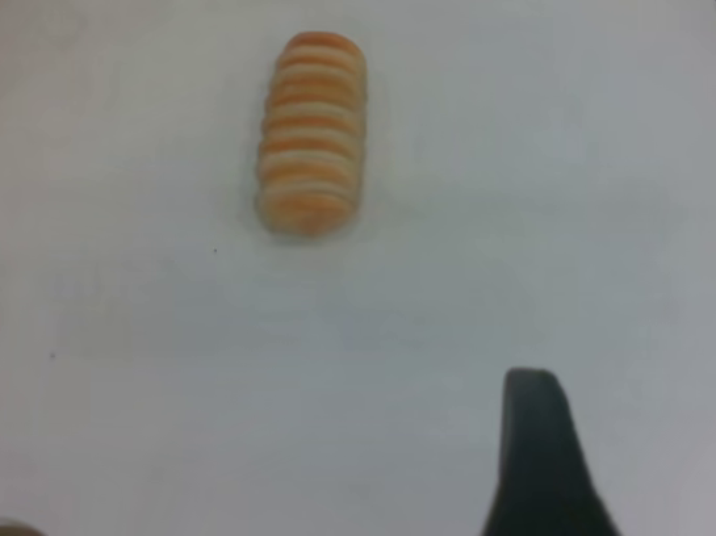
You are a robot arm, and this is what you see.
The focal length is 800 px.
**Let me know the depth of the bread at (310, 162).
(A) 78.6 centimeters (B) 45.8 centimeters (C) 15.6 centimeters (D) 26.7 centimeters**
B

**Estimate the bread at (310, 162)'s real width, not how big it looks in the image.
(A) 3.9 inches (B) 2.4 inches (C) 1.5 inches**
B

